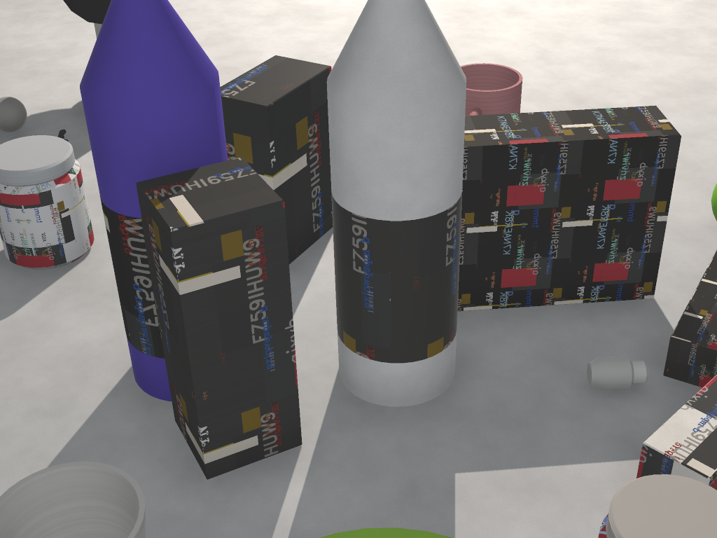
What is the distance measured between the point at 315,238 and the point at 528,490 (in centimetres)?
34.8

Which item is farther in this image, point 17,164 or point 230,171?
point 17,164

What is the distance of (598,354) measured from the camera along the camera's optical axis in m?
0.76

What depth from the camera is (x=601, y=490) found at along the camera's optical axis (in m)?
0.64

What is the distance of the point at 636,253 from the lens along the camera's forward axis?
78.8 centimetres

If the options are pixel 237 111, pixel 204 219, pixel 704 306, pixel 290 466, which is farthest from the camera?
pixel 237 111

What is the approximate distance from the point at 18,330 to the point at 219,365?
0.879 feet

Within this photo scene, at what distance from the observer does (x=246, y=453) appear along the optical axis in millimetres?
655

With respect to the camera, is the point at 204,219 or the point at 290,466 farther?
the point at 290,466

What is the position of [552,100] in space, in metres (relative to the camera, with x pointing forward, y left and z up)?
(1.162, -0.229, 0.199)

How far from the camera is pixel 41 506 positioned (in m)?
0.54

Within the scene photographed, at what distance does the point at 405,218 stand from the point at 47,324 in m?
0.35

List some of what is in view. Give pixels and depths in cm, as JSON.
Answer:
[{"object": "jar", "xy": [43, 203], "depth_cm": 83.5}]

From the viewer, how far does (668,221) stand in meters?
0.92

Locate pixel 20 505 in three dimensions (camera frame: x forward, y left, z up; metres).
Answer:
(0.528, 0.182, -0.127)

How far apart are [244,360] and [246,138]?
0.25 meters

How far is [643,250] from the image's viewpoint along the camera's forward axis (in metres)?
0.79

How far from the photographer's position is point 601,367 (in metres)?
0.71
